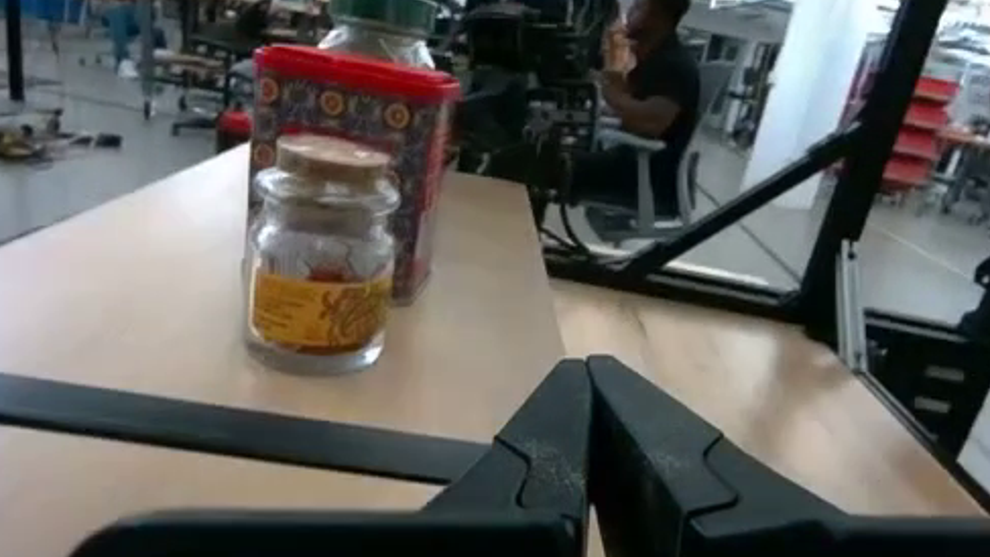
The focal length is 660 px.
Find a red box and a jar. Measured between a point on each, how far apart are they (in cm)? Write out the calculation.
Red box: pixel (364, 100), depth ~ 17.2 cm
Jar: pixel (318, 283), depth ~ 17.8 cm
Gap across the image ~ 5.0 cm
Depth gap = 17.8 - 17.2 = 0.6 cm
Total distance = sqrt(gap across the image**2 + depth gap**2) = sqrt(5.0**2 + 0.6**2) = 5.0 cm
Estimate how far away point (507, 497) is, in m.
0.061
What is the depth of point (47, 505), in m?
0.122
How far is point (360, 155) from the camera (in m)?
0.173
